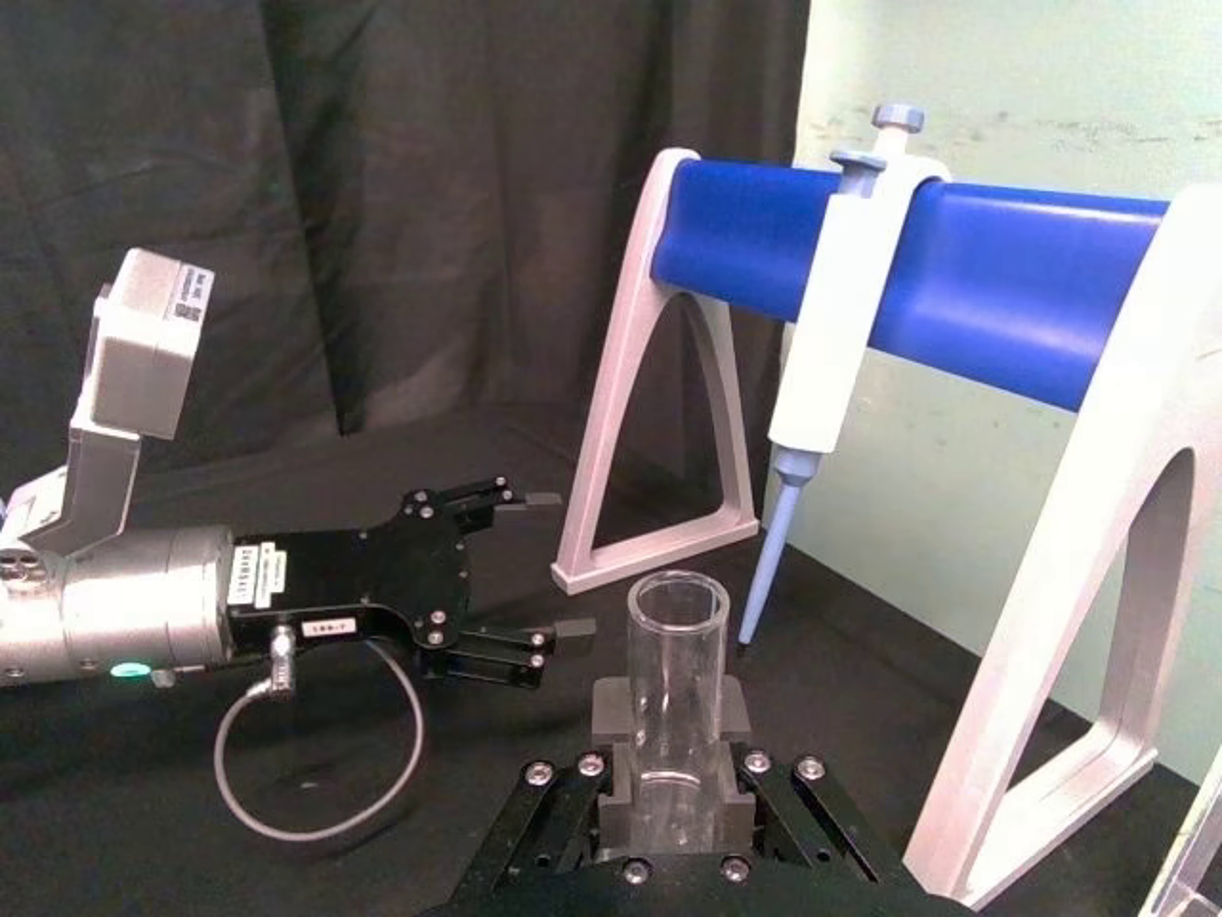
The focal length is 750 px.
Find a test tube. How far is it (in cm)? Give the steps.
Position in the image: (676, 606)
Edges: (632, 712), (718, 712)
Span in the image = 718 - 632 = 86 px
Physical span ~ 1.6 cm
Depth = focal length * physical span / span in the image = 750 * 1.6 / 86 = 14.0 cm
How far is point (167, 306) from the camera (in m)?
0.21
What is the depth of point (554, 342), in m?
0.82
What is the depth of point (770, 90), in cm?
73.6
